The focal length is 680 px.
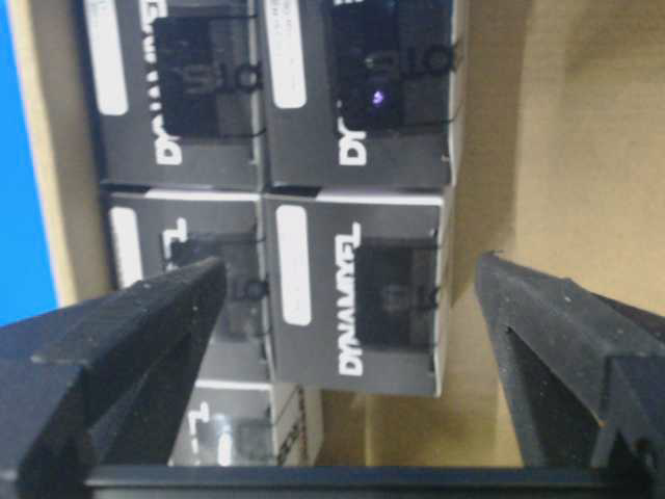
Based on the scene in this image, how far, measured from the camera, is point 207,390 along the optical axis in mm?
211

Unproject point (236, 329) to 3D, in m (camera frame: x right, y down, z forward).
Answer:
(-0.027, 0.021, 0.202)

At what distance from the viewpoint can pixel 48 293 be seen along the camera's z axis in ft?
0.632

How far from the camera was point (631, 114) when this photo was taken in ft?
0.673

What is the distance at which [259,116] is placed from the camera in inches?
7.07

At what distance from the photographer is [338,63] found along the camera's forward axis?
0.168m

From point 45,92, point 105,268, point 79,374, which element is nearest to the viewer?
point 79,374

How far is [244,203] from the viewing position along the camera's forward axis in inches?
7.41

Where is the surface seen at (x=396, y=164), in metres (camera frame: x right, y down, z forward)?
(0.017, -0.024, 0.173)

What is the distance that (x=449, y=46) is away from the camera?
0.529 feet

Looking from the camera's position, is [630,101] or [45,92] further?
[630,101]

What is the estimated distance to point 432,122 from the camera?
0.549 ft

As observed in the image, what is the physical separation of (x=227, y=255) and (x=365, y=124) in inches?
2.19

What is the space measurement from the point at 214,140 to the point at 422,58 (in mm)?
60

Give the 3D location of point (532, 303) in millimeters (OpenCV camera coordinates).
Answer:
(37, 8, 124)

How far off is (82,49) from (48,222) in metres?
0.048

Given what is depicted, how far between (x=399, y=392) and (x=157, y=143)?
0.099 m

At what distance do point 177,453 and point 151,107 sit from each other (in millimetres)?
112

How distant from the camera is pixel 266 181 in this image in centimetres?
18.7

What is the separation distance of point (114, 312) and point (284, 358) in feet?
0.313

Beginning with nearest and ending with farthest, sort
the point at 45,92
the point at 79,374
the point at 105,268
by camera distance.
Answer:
the point at 79,374 → the point at 45,92 → the point at 105,268

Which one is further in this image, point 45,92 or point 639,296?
point 639,296

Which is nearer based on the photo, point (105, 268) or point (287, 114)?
point (287, 114)
